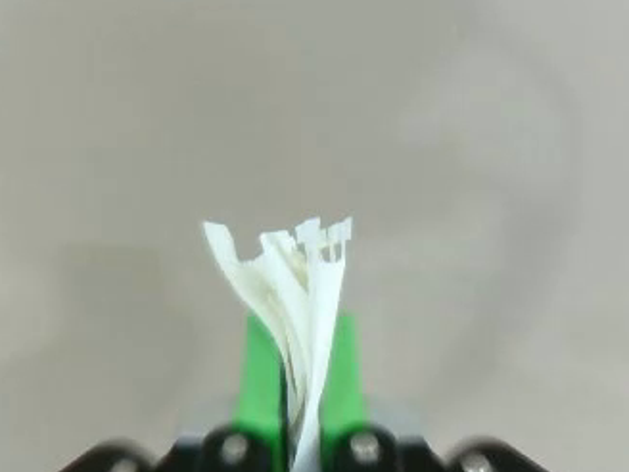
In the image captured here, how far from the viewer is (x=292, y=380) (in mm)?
125

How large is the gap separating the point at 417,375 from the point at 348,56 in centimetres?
11.6

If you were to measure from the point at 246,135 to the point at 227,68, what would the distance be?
0.02 metres

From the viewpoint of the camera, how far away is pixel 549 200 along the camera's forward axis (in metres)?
0.22

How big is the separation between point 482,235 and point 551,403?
0.09 meters

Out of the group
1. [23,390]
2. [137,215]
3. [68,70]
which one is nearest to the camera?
[68,70]

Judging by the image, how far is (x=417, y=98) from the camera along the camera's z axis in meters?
0.19

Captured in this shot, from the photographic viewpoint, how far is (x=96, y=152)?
0.19 m

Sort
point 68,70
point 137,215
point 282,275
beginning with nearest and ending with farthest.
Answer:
point 282,275 → point 68,70 → point 137,215

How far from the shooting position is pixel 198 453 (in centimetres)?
10.5

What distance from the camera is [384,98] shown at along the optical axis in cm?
19.3

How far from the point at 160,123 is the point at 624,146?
14.6 cm

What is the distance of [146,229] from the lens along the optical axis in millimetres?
202

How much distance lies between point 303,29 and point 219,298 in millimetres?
86

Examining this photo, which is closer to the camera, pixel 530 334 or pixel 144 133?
pixel 144 133

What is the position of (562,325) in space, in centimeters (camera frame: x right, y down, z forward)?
(9.0, 3.4, 24.2)

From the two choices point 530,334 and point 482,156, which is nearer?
point 482,156

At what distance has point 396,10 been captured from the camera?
0.18 m

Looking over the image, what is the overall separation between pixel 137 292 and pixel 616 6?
171 millimetres

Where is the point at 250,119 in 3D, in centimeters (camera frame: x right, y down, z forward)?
(-1.8, -3.2, 19.1)

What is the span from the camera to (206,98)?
18.6 cm

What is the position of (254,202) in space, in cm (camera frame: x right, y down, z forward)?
(-1.8, -1.0, 20.2)
